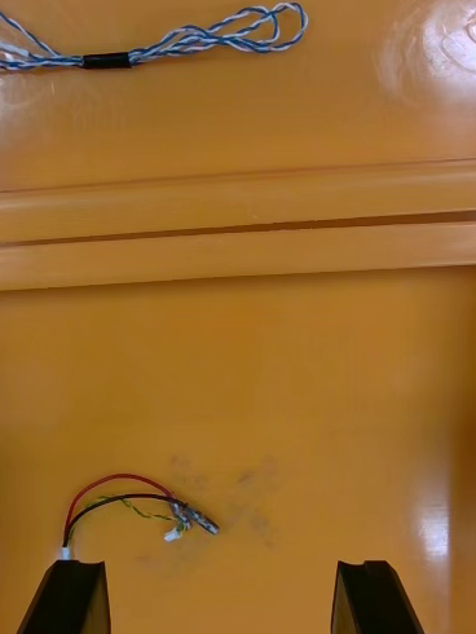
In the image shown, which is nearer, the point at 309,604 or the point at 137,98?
the point at 137,98

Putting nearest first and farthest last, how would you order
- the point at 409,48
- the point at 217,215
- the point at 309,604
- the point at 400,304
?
the point at 217,215 < the point at 409,48 < the point at 400,304 < the point at 309,604

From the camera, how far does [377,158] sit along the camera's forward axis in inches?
9.14

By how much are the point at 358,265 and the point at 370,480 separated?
0.140 m

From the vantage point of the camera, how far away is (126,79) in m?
0.220

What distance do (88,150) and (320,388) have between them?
0.513 feet

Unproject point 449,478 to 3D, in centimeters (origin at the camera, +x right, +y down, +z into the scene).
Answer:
(11.2, 8.5, 27.0)

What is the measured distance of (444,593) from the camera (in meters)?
0.286

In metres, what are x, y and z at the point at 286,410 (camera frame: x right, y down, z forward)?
(0.024, 0.047, 0.258)

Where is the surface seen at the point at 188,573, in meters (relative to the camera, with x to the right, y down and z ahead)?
(-0.027, 0.142, 0.277)

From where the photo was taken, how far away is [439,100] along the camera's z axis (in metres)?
0.227

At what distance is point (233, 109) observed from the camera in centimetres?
22.4

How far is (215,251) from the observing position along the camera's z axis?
17.5cm

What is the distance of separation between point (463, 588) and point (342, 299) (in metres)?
0.183

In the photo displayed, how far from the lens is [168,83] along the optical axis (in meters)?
0.221

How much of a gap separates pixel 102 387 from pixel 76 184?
9.7 centimetres

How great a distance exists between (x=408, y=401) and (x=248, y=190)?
148 mm

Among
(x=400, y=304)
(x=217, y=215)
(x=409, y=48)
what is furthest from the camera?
(x=400, y=304)

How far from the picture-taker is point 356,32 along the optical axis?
8.62 inches

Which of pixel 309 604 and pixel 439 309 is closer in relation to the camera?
pixel 439 309

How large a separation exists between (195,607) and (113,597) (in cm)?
4.7

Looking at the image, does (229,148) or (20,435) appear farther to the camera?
(20,435)

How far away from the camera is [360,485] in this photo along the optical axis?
0.882 feet
